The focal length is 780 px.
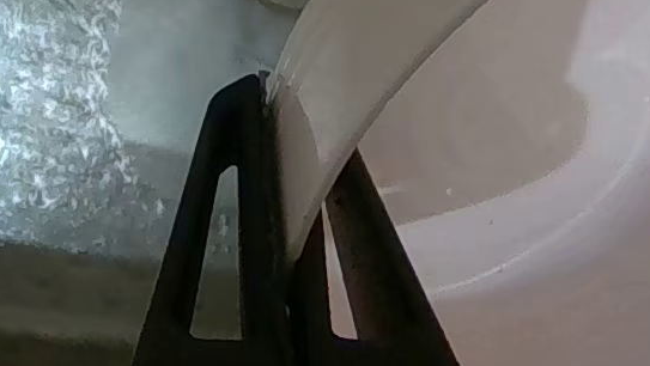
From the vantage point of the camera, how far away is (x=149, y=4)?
0.401 metres

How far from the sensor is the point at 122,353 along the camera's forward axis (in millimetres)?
448

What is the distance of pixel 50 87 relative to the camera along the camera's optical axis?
395 millimetres

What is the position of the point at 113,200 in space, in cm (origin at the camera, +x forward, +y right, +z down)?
(43.0, -12.0, 1.0)

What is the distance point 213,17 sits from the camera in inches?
16.44

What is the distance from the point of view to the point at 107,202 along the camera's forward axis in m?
0.429

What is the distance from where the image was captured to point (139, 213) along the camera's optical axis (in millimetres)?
437

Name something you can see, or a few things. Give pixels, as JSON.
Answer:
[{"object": "pink bowl", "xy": [618, 178]}]

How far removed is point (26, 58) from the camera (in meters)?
0.385

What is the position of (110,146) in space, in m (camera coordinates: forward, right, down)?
(0.419, -0.119, -0.020)

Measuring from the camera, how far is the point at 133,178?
43.0 cm
